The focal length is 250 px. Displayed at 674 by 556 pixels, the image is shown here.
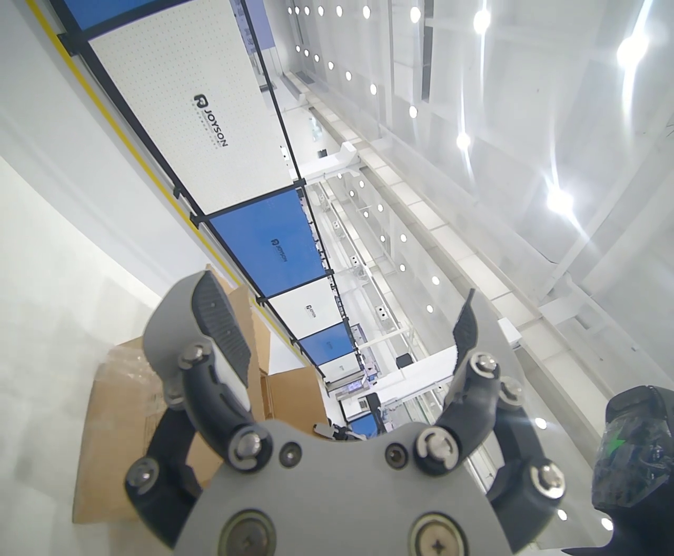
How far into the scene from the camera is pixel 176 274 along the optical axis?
185.4 centimetres

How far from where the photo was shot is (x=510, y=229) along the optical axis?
5.64 metres

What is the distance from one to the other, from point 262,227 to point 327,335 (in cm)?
275.7

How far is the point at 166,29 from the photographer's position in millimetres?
1492

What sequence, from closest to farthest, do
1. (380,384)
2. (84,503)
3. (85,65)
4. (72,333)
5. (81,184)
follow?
(84,503) → (72,333) → (81,184) → (85,65) → (380,384)

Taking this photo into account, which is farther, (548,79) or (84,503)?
(548,79)

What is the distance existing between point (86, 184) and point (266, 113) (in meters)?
1.38

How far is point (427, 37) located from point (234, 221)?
6.07 meters

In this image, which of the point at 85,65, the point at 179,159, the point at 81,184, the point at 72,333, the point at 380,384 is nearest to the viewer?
the point at 72,333

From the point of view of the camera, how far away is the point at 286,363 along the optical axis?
3.85 m

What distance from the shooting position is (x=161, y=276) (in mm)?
1669

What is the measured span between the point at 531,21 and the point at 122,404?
6145mm

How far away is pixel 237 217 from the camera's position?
2.62 meters

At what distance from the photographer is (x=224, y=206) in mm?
2496

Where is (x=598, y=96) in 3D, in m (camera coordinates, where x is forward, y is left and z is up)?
(3.217, -3.713, 2.660)

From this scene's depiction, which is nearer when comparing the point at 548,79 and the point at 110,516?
the point at 110,516

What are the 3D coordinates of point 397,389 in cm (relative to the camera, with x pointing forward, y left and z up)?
(598.6, -127.4, -268.4)

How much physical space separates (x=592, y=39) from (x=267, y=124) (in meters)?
4.62

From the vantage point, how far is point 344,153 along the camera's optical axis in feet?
26.03

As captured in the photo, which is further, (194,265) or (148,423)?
(194,265)

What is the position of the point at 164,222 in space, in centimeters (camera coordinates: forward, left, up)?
(194.7, 143.1, 44.3)

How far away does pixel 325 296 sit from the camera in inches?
159.96

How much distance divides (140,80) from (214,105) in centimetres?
49.6
